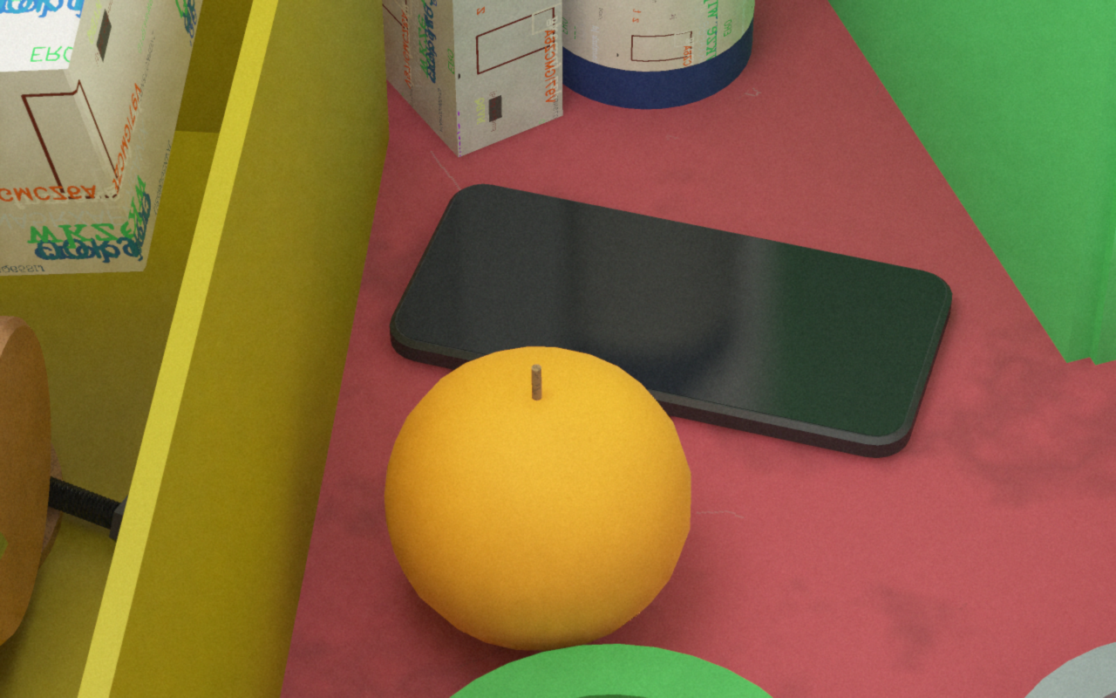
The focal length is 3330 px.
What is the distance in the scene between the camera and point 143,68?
796 millimetres

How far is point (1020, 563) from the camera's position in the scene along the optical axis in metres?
0.882

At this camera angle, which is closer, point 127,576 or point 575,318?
point 127,576

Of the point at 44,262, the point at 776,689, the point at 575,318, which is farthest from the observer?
the point at 575,318

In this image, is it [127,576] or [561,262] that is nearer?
[127,576]

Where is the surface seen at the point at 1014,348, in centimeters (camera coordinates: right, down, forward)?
(12.9, 0.0, 94.1)

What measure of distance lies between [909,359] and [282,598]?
19.6 centimetres

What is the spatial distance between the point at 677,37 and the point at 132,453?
8.45 inches

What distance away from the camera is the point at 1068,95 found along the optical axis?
2.924 feet

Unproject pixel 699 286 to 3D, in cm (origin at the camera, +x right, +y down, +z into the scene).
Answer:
(4.0, -1.8, 94.8)

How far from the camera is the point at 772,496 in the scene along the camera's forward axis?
0.900 metres

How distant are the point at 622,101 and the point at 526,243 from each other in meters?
0.077

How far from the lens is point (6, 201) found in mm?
778

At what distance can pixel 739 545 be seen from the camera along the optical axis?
887 mm

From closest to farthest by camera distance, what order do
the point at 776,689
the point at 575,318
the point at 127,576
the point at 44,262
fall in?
the point at 127,576 → the point at 44,262 → the point at 776,689 → the point at 575,318

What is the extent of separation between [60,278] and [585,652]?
0.221m

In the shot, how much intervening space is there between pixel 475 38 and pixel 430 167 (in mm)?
46

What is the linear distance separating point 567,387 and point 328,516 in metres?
0.099

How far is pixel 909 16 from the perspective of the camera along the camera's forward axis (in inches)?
38.98

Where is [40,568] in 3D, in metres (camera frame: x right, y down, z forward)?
(-0.136, 0.058, 0.879)

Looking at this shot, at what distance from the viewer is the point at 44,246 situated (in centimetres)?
79.0

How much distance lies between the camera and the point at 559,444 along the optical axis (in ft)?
2.679
